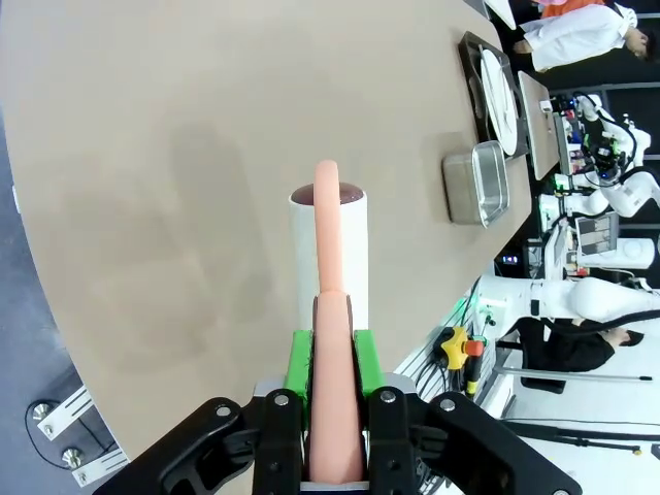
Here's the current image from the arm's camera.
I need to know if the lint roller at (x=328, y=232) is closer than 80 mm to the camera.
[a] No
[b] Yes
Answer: a
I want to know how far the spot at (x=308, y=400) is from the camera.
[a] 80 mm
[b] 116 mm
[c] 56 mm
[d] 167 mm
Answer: b
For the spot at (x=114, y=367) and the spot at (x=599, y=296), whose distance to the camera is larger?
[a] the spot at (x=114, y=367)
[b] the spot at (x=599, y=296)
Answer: b
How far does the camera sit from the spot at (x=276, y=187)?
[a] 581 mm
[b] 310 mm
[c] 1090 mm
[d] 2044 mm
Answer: b
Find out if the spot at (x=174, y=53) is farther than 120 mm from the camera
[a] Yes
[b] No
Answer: a
